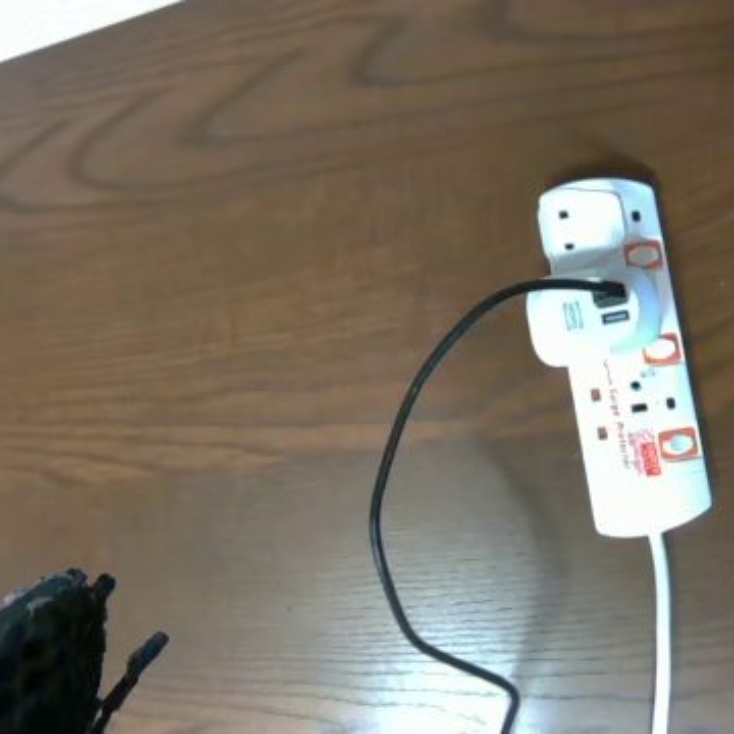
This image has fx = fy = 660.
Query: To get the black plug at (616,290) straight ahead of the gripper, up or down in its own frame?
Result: down
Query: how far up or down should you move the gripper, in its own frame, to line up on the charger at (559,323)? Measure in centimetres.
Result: 5.8 down
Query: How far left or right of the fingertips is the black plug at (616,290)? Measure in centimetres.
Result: 10.8 right
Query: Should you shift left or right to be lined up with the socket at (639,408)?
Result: right
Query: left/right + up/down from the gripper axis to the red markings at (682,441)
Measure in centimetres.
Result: 15.3 right and 12.3 down
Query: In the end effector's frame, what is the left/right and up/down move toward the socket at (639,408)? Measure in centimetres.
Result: 12.9 right and 10.8 down
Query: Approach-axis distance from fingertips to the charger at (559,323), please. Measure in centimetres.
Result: 26.5
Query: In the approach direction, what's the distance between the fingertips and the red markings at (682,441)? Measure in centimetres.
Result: 25.0
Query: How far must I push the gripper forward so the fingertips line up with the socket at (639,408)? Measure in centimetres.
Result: 26.0
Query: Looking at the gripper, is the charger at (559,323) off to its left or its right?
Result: right
